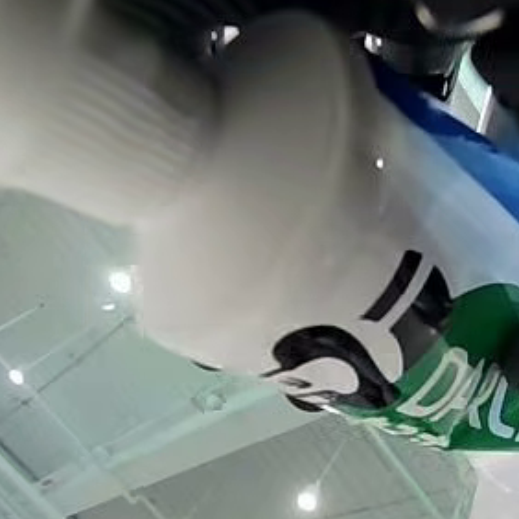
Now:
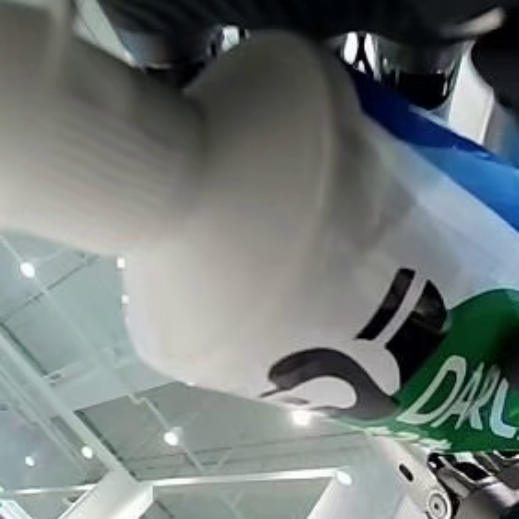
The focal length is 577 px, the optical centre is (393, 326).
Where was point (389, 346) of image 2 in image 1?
moved
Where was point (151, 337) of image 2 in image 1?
moved
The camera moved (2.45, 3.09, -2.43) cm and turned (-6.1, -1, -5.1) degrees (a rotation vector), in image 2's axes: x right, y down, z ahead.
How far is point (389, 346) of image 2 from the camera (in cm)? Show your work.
In image 1: it moved, so can't triangulate
Estimated depth ~ 9.1 cm
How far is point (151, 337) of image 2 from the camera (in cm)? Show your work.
In image 1: it moved, so can't triangulate
Estimated depth ~ 7.4 cm
